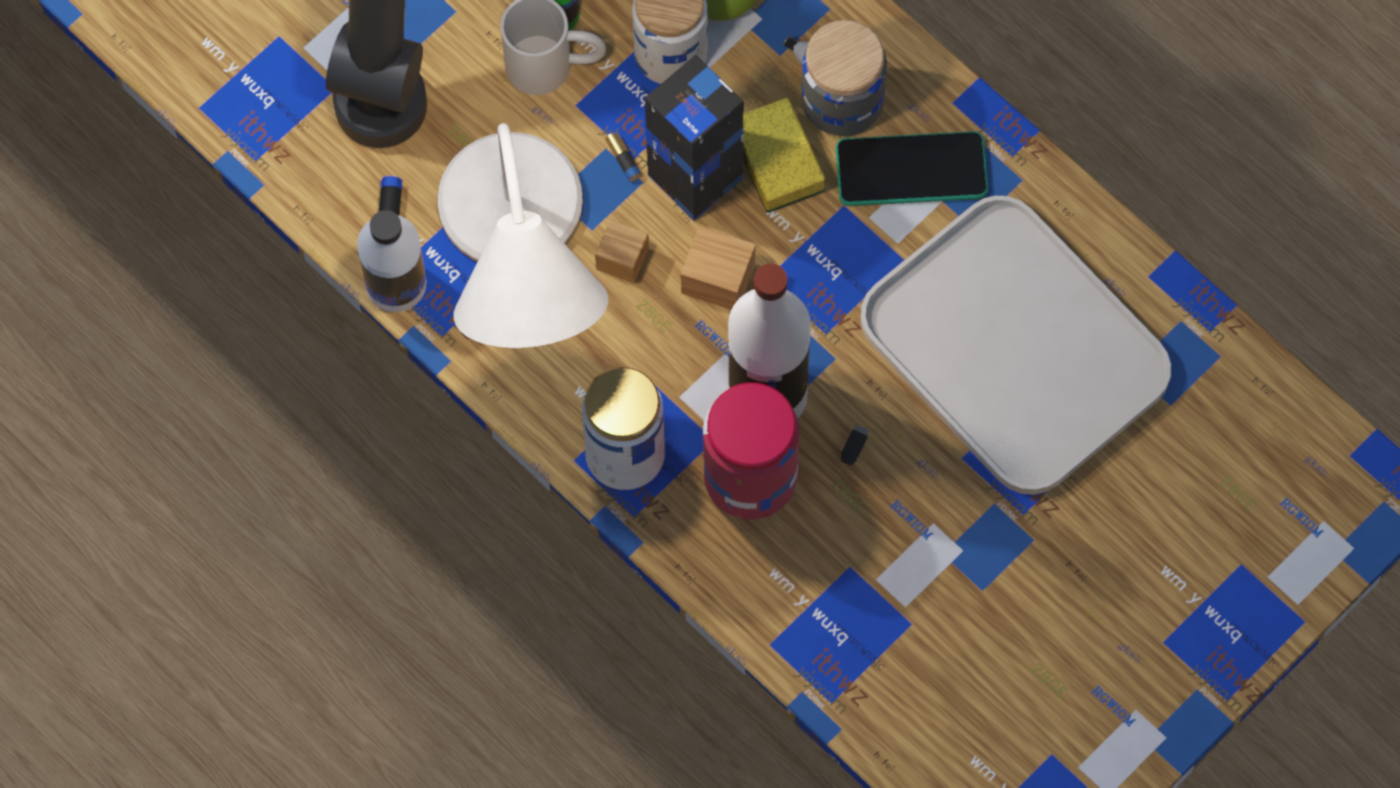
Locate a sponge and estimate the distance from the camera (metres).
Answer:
(780, 156), 4.508 metres

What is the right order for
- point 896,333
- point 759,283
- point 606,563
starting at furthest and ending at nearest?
point 606,563 → point 896,333 → point 759,283

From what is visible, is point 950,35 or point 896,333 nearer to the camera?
point 896,333

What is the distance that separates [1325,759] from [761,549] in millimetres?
983

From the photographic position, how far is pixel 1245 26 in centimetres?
542.0

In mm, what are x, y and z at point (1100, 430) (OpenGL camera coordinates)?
(385, -35, -4440)

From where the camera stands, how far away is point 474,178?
4.52 metres

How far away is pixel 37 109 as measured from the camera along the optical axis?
17.688ft

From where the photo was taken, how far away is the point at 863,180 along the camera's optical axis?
4.53 metres

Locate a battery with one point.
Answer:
(623, 156)

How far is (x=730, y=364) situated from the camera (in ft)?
14.27

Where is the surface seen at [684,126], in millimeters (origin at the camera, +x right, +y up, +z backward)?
(-15, 252, -4351)

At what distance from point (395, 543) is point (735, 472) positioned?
99.1 centimetres

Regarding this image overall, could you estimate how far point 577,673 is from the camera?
5149 mm

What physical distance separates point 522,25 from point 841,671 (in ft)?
2.38

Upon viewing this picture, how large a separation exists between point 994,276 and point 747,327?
1.146ft

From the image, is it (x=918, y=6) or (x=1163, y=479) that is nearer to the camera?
(x=1163, y=479)

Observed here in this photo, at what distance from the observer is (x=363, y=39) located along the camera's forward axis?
173.54 inches

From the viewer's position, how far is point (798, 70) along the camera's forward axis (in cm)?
457.7
